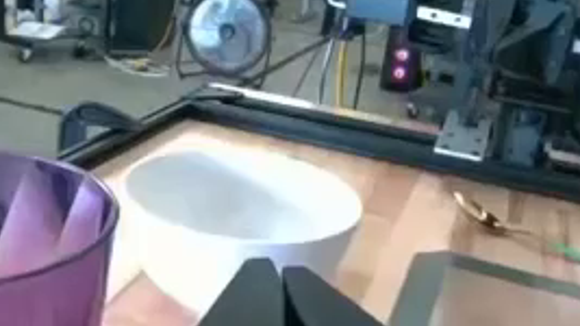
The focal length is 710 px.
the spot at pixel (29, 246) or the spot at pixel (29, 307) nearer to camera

spot at pixel (29, 307)

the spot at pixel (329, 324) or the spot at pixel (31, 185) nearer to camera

spot at pixel (329, 324)

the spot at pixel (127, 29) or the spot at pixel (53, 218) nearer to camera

spot at pixel (53, 218)

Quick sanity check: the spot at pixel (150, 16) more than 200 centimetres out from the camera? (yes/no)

yes

